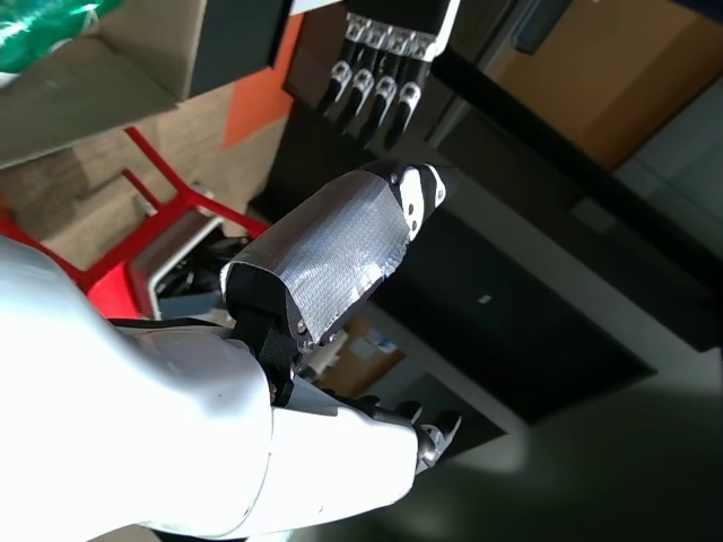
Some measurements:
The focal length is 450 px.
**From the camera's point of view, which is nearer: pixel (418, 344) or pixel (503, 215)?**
Pixel (503, 215)

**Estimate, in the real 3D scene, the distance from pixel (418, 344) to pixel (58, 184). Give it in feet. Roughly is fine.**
Roughly 7 ft

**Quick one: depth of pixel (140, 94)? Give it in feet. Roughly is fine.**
Roughly 1 ft

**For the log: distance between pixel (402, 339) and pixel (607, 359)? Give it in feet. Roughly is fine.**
Roughly 4 ft

